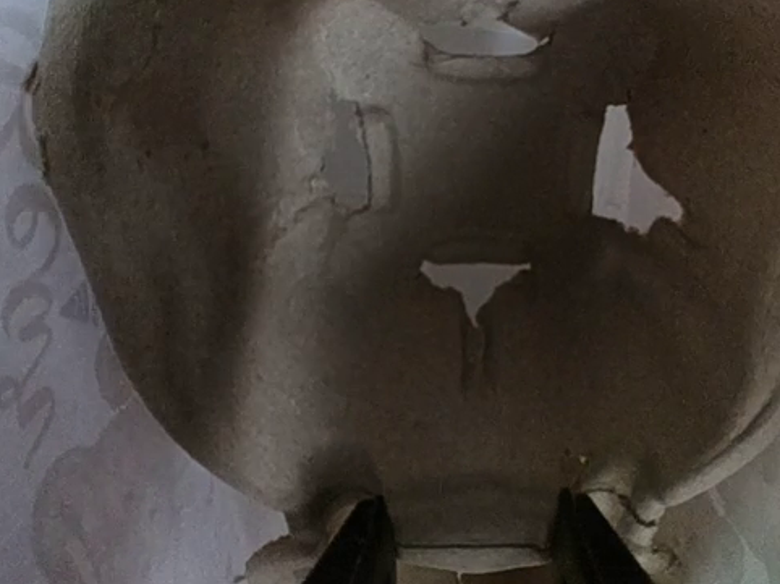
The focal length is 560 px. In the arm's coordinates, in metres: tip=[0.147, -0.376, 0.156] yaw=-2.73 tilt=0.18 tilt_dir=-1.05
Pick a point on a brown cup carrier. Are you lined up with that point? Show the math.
Brown cup carrier: at (240, 91)
Spot straight below the gripper: (475, 521)
Error right in the picture ≈ -0.032 m
Error up in the picture ≈ 0.076 m
Picture right, in the arm's axes = (cos(yaw), sin(yaw)) = (cos(-2.73), sin(-2.73)) = (-0.916, -0.400)
Picture up, in the arm's axes = (-sin(yaw), cos(yaw)) = (0.400, -0.916)
Move = error right × picture right + error up × picture up = -0.032 × (-0.916, -0.400) + 0.076 × (0.400, -0.916) = (0.060, -0.057) m
Target = tip + move = (0.147, -0.376) + (0.060, -0.057) = (0.207, -0.433) m
Distance to move = √(0.060² + (-0.057)²) = 0.083 m
Lined up (within 0.02 m)? 0.083 ≥ 0.02, so no
